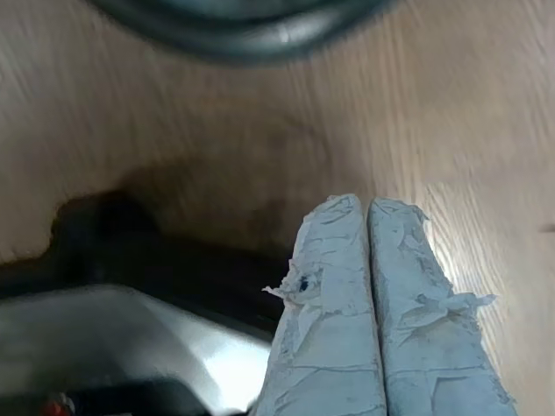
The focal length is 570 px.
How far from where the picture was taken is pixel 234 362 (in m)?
0.48

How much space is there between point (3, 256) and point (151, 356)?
0.37 metres

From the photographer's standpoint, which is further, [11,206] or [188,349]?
[11,206]

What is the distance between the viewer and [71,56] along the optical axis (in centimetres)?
62.2

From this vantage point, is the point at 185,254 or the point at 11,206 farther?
the point at 11,206

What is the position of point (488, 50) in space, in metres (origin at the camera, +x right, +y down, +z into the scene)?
(0.207, -0.154, 0.553)

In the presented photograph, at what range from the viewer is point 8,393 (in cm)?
53.0

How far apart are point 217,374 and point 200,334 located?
0.04m

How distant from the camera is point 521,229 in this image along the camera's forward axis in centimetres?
64.2

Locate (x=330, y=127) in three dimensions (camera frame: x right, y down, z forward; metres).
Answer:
(0.057, -0.084, 0.608)

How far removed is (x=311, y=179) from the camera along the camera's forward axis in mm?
641

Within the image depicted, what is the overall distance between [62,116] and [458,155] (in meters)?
0.44

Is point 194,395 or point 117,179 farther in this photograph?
point 117,179

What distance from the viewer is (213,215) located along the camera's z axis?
67.9cm

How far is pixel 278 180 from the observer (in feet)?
2.12

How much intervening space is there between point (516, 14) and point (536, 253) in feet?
0.91

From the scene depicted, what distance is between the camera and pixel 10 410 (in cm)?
54.1

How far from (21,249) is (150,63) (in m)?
0.32

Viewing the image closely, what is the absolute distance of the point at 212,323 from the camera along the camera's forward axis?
0.47m

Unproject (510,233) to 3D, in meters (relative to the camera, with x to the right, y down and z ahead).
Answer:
(0.273, 0.030, 0.646)

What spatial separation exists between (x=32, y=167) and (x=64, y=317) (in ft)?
0.90
